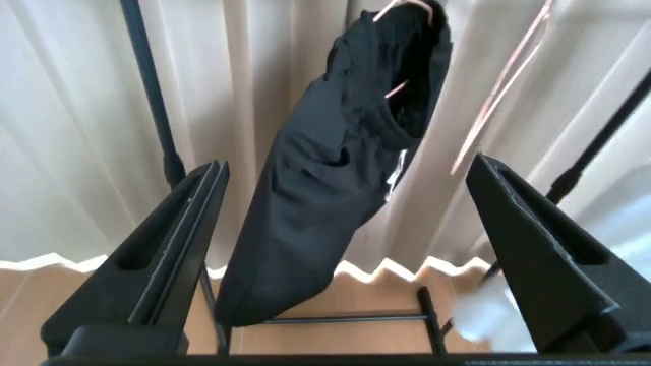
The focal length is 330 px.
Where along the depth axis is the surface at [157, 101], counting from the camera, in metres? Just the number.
0.463
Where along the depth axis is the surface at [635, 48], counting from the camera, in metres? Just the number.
0.750
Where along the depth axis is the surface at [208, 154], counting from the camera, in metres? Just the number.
0.904
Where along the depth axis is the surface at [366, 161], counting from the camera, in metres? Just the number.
0.458
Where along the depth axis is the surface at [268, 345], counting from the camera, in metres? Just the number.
1.165
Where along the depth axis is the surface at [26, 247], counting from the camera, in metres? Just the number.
1.204
